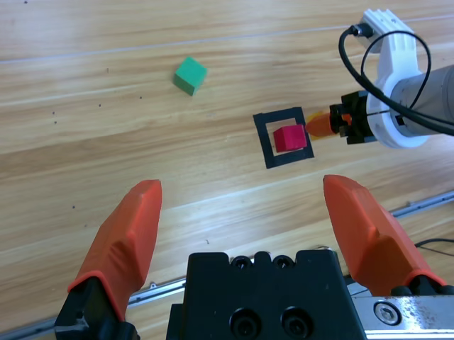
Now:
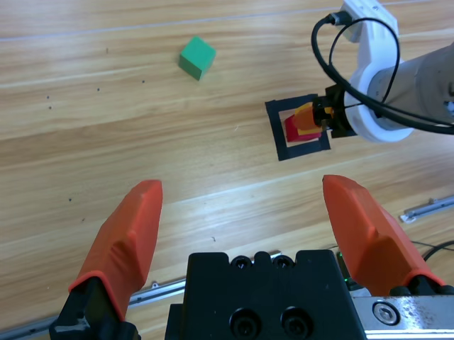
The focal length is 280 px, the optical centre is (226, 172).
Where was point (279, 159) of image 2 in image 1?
[267, 167]
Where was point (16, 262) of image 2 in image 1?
[23, 266]
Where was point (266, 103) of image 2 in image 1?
[254, 116]
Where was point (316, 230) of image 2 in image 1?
[303, 232]
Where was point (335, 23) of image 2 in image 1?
moved
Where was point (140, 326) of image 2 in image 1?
[138, 325]
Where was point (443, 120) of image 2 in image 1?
moved
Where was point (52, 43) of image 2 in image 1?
[57, 64]
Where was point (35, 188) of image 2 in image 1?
[41, 196]
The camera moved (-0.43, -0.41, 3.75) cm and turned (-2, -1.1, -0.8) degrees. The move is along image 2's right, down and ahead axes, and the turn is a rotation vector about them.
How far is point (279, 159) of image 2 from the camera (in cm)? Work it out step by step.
In image 1: (267, 167)
Lens distortion: small
Corrected for the turn = (267, 167) rotated by (2, 1.1, 0.8) degrees = (273, 158)
Disparity in x = 273 − 279 = -6 px, too small to triangulate
Depth ≈ 46.8 cm
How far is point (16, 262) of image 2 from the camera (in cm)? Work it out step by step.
In image 1: (23, 266)
Lens distortion: small
Corrected for the turn = (23, 266) rotated by (2, 1.1, 0.8) degrees = (32, 251)
Disparity in x = 32 − 16 = 16 px
Pixels from centre = 32 − 226 = -194 px
Depth = (focal length × move right − pixels from centre × move ahead) / disparity = (280 × (-0.43) − (-194) × 3.75) / 16 = (-120.4 − (-727.5)) / 16 = 607.1 / 16 = 37.9 cm
